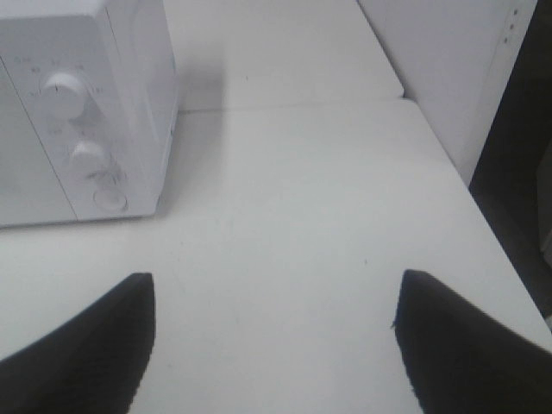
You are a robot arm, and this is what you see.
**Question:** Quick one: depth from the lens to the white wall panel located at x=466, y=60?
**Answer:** Roughly 0.549 m.

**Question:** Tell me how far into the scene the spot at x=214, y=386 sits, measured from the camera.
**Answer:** Around 0.389 m.

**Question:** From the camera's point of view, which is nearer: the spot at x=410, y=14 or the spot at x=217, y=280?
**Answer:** The spot at x=217, y=280, by the look of it.

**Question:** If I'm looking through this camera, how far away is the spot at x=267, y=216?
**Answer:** Roughly 0.537 m.

